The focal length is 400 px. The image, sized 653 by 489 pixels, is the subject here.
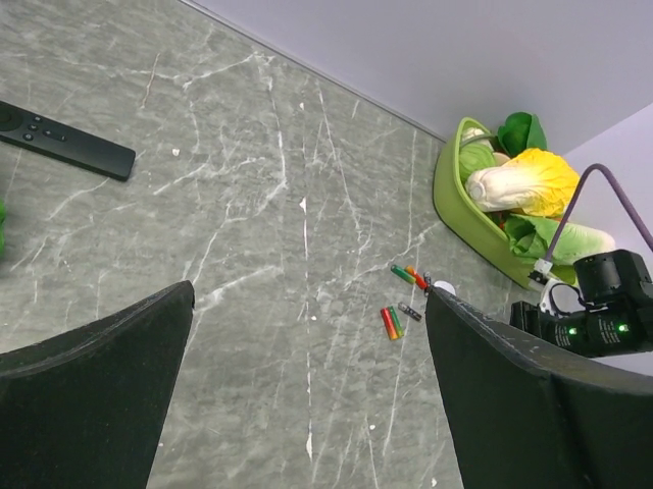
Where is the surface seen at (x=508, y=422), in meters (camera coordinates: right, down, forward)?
(0.039, 0.037, 0.084)

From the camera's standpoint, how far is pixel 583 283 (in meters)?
0.499

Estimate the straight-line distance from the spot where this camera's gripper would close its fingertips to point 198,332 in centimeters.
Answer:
28.3

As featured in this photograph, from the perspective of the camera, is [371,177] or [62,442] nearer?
[62,442]

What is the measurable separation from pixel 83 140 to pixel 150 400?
38.1 centimetres

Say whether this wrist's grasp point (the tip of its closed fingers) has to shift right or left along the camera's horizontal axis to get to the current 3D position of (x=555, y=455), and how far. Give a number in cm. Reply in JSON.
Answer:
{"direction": "right", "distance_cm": 4.5}

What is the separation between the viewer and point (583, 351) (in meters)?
0.490

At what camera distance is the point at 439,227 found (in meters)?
0.720

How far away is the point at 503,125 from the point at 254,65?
1.693 ft

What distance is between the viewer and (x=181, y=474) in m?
0.336

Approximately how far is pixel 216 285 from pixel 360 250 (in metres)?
0.228

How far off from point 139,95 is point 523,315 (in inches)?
22.74

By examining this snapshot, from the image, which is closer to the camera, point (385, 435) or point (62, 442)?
point (62, 442)

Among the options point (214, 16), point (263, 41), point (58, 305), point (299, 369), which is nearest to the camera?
point (58, 305)

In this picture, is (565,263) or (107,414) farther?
(565,263)

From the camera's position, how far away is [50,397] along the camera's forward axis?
72 mm

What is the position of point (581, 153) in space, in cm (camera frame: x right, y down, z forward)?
(58.1, -21.3, 89.7)

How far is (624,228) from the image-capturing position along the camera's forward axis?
78.6cm

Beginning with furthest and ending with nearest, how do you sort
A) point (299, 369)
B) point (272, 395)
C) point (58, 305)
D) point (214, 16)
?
point (214, 16)
point (299, 369)
point (272, 395)
point (58, 305)

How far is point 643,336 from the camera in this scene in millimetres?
442

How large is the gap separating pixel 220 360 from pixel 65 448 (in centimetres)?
33.3

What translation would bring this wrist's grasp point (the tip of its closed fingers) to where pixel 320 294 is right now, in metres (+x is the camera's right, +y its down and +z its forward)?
(0.001, 0.042, 0.354)

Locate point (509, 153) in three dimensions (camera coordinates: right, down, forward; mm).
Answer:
(372, -190, 801)

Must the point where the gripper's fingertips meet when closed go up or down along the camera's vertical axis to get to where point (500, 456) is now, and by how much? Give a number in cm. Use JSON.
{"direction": "down", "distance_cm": 2.9}

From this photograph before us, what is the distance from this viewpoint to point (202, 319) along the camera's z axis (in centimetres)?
40.5

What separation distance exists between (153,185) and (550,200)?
62.8 cm

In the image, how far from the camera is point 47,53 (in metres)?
0.434
